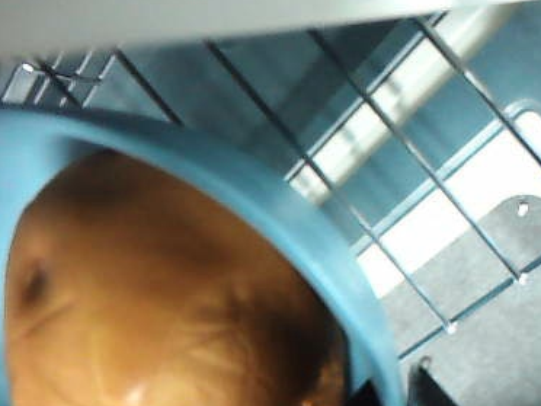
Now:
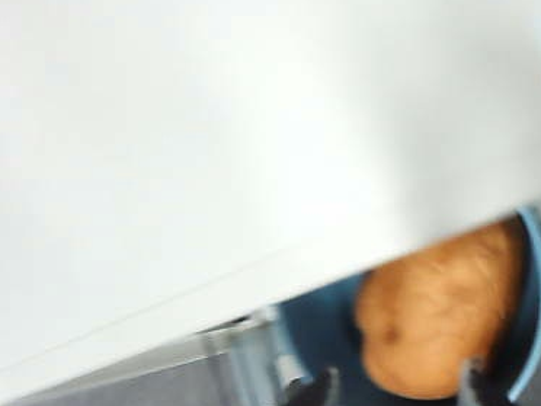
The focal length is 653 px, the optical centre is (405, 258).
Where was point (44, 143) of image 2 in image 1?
out of view
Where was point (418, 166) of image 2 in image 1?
out of view
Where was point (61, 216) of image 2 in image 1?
out of view
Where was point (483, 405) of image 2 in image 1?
on the gripper
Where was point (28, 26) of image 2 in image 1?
out of view
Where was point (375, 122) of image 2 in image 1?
out of view
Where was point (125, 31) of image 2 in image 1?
out of view
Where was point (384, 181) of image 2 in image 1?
out of view
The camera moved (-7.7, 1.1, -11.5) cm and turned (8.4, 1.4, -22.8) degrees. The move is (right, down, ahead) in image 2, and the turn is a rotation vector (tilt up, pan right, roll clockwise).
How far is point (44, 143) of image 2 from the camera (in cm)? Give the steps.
In image 1: out of view, so can't triangulate
Depth ~ 23.9 cm
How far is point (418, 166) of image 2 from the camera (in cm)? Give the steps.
In image 1: out of view, so can't triangulate
Depth ~ 16.8 cm
